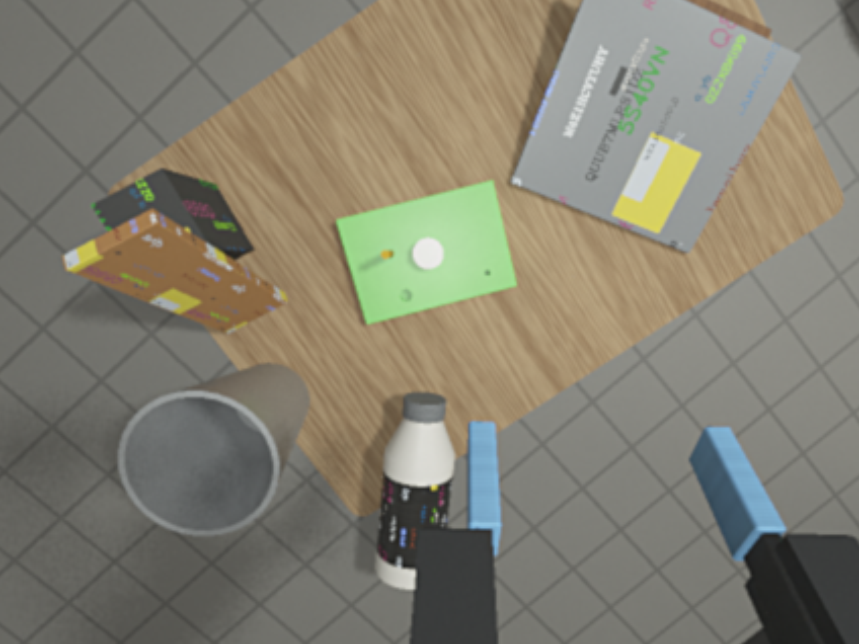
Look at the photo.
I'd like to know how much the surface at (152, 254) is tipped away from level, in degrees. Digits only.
63

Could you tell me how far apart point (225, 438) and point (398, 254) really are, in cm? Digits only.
17.1

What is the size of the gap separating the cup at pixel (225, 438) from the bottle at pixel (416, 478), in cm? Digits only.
5.8

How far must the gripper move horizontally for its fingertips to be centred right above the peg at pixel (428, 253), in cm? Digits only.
6.7

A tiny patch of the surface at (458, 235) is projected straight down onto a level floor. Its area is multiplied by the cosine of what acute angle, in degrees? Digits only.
0

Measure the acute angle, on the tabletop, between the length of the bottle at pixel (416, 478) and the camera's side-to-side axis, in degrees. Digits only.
85

